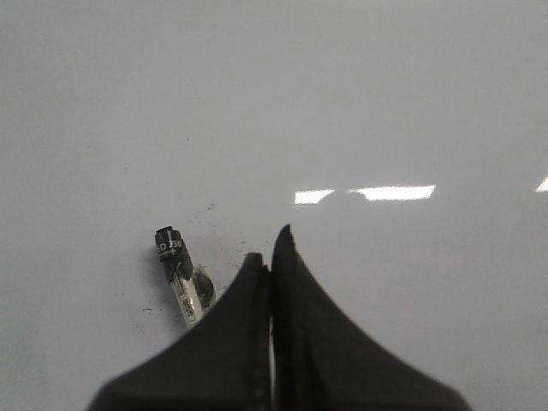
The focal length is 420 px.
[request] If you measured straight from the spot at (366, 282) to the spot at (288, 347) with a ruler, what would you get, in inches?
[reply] 10.9
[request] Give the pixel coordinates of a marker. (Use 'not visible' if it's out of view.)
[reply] (175, 275)
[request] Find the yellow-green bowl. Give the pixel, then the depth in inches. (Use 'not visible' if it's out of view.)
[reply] not visible
